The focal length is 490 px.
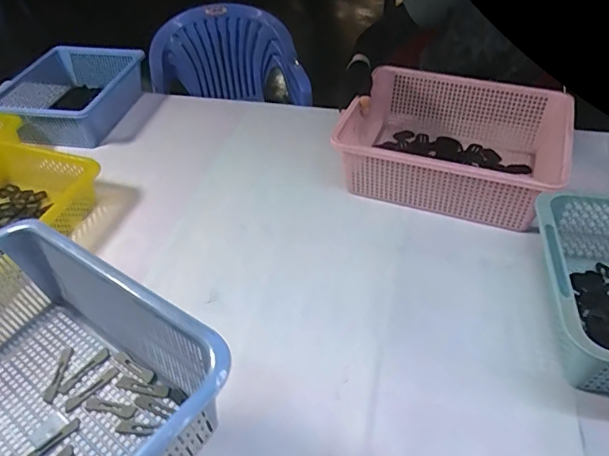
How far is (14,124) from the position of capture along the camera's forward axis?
1096 millimetres

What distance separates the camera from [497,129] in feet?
3.478

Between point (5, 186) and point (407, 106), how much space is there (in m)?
0.872

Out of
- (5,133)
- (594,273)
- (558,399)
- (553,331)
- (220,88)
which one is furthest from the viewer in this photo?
(220,88)

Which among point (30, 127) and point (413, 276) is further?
point (30, 127)

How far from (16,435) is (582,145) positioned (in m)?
1.124

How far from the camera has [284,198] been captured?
979 millimetres

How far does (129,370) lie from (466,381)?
0.427 metres

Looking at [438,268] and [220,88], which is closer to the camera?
[438,268]

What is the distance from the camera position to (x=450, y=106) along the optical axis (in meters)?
1.082

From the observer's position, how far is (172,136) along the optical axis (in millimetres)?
1110

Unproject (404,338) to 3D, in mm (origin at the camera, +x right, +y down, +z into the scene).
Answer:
(144, 159, 709)

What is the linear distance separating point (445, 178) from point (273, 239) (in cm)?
32.1

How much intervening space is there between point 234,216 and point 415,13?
64.4cm

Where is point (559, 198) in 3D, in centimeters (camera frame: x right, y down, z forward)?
(38.7, -4.5, 74.6)

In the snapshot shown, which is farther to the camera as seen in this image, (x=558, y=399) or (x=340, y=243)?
(x=340, y=243)

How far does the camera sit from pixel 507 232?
866 mm

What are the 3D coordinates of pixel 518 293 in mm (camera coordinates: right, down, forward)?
(328, 101, 755)

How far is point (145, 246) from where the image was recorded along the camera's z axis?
885 millimetres

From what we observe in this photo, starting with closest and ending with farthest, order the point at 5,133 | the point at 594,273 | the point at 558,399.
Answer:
the point at 558,399 < the point at 594,273 < the point at 5,133

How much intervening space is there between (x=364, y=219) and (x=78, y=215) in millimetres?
532

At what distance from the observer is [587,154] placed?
1.040 meters

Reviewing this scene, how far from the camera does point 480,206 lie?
0.877m
